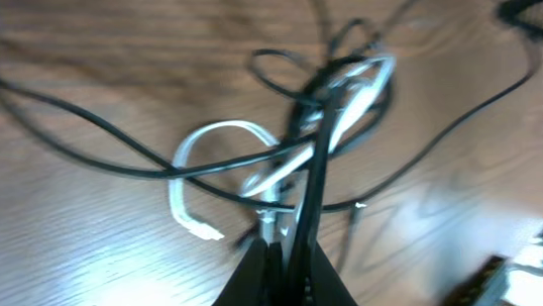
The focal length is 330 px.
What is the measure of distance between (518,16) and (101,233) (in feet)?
1.321

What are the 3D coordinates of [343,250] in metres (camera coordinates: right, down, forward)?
(0.081, 0.109, 0.366)

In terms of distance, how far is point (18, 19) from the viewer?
7.74 inches

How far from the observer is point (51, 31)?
0.206 m

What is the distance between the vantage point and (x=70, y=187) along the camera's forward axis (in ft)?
0.710

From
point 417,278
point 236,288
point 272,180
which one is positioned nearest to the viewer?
point 236,288

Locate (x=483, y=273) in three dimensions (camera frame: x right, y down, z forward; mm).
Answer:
(375, 212, 564)

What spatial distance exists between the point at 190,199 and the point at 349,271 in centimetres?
21.2

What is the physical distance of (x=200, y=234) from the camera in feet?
0.882

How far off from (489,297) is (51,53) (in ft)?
2.214

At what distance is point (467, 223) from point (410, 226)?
0.556 ft

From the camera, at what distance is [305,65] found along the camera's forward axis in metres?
0.321

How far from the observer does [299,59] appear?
0.317 metres

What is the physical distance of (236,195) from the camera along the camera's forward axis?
28.5 centimetres

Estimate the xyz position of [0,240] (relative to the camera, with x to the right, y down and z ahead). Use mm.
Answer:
(-158, 51, 199)

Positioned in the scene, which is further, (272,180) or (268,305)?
(272,180)

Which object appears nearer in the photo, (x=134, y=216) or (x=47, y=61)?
(x=47, y=61)

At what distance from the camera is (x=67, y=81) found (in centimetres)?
21.2

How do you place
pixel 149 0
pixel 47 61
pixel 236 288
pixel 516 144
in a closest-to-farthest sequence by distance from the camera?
pixel 236 288, pixel 47 61, pixel 149 0, pixel 516 144

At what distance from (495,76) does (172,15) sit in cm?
58.5

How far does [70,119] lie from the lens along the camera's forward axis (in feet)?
0.703

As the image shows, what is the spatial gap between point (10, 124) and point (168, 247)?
0.129 metres
